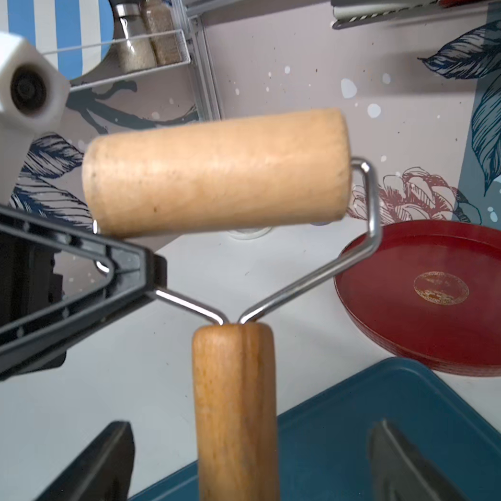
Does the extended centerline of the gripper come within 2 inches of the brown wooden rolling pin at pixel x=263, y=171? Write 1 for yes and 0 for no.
0
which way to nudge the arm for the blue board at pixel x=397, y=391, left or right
Right for the blue board at pixel x=397, y=391.
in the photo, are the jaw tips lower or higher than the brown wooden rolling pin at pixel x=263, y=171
In the photo, the jaw tips appear lower than the brown wooden rolling pin at pixel x=263, y=171.
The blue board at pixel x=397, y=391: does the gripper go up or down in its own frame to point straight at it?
It's down.
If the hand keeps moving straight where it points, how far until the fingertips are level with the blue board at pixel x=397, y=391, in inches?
8 inches in the pointing direction.
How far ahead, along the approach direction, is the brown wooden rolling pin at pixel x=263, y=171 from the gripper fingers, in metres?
0.04 metres.
